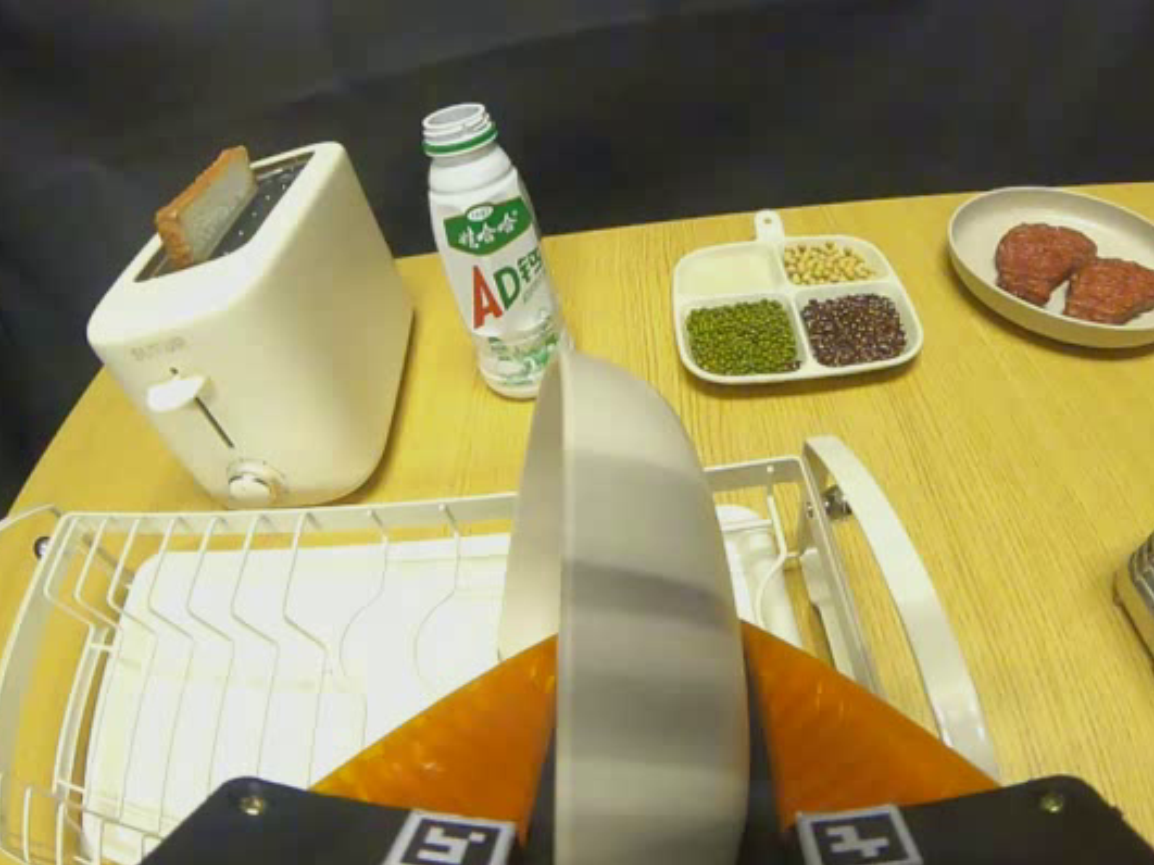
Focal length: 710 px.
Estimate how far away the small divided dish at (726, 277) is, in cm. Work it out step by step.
True size ≈ 15.9 cm
Edge pixels: (671, 307), (900, 283)
Apparent size = √((900 - 671)² + (307 - 283)²) = 230 px
Depth = focal length × true size / apparent size = 710 × 15.9 / 230 = 49.1 cm
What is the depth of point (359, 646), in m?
0.295
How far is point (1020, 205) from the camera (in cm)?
51.7
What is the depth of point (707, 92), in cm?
64.0
